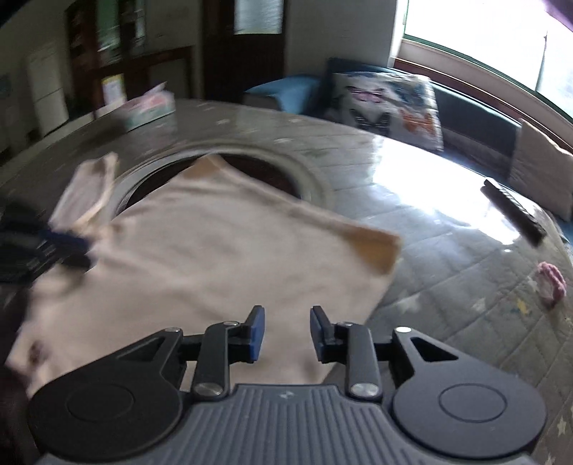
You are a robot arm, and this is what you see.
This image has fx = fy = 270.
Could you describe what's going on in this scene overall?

A black gripper is reaching over a beige piece of fabric spread on a grey surface. Behind it is a room with a dark blue sofa, cushions and bright windows.

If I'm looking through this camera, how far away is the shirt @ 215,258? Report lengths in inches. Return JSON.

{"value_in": 9.1}

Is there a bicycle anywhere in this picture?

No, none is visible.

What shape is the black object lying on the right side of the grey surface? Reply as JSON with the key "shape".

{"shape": "long thin rectangle"}

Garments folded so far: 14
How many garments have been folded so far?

So far, 14 garments have been folded.

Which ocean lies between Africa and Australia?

The Indian Ocean

